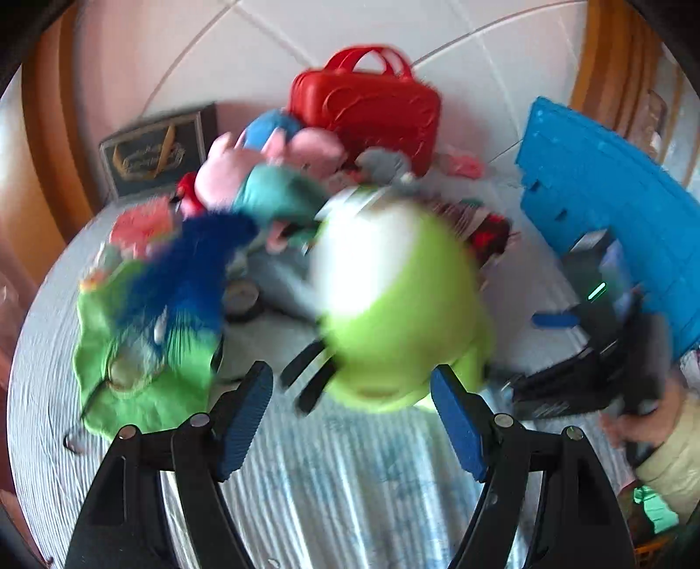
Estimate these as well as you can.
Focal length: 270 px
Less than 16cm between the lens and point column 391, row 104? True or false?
False.
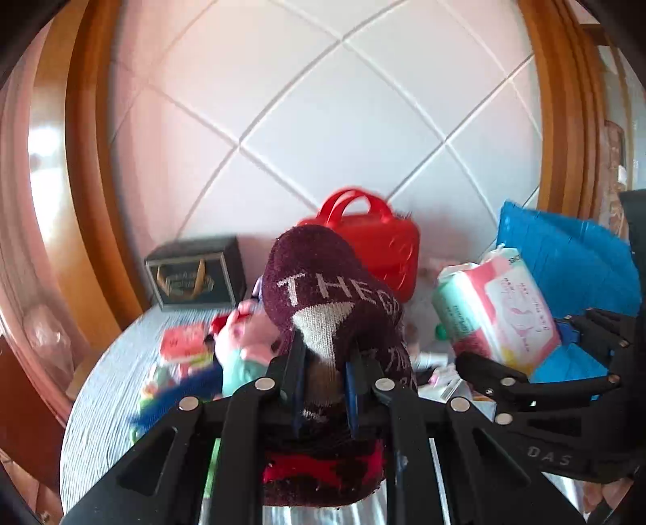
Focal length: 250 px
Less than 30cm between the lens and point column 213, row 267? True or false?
False.
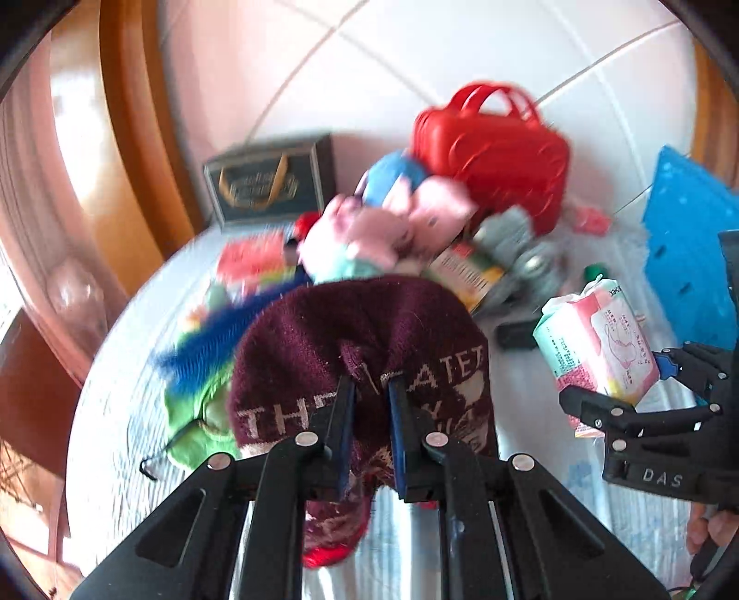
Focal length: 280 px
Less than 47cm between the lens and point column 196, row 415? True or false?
True.
